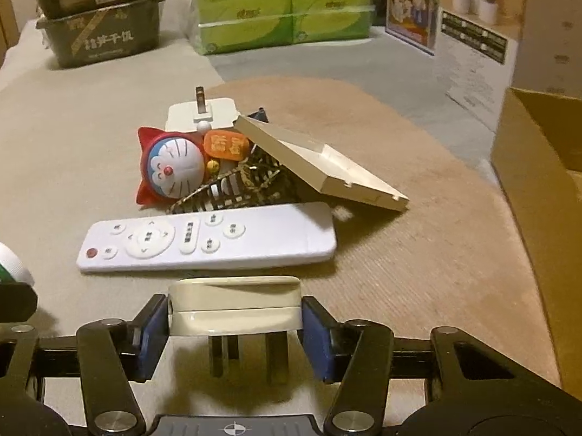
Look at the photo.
Q: Within the camera frame, is the cardboard box @ (522, 12) situated up or down from the round Doraemon toy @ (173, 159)?
A: Up.
Q: Is the width of the round Doraemon toy too great for fingers that open to 7.7 centimeters?
A: No.
Q: Answer right or left: where is the cardboard box @ (522, 12) relative to the round Doraemon toy in the photo?
A: Right.
